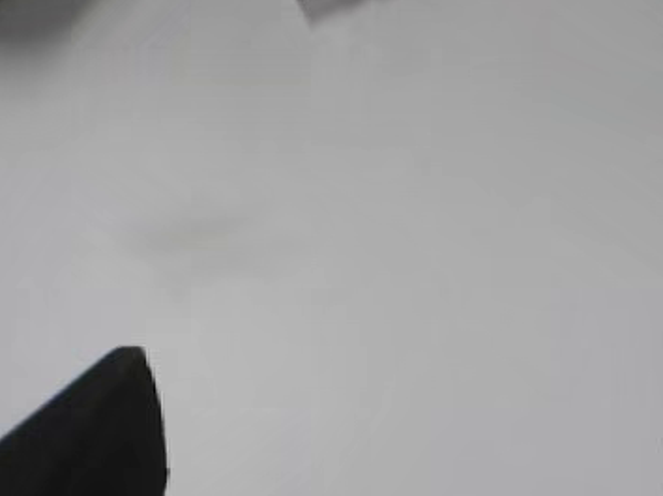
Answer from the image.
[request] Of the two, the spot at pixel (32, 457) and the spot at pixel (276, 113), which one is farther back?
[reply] spot at pixel (276, 113)
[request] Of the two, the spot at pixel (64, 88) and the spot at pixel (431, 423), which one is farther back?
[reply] spot at pixel (64, 88)
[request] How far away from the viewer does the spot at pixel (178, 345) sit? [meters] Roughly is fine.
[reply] 0.36
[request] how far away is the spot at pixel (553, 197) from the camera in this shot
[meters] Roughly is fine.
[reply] 0.37
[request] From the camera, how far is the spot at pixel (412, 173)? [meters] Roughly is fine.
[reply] 0.38
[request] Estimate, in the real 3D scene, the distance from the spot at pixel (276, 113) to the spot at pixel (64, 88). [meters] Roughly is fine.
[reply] 0.09
